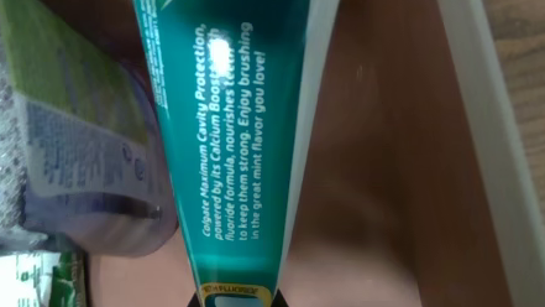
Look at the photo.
For pixel column 335, row 57 versus pixel column 93, row 152, the deeper object is pixel column 335, row 57.
Pixel column 518, row 281 sits 6.8 centimetres from the camera.
Between pixel column 97, row 259 and pixel column 455, row 4, the object deeper in the scene is pixel column 97, row 259.
Seen from the camera, pixel column 1, row 41 lies at a depth of 7.6 centimetres.
The camera sees pixel column 221, row 297 at a depth of 6.3 centimetres.
Taking depth into account, pixel column 97, row 259 and pixel column 455, row 4 are 15.4 centimetres apart.
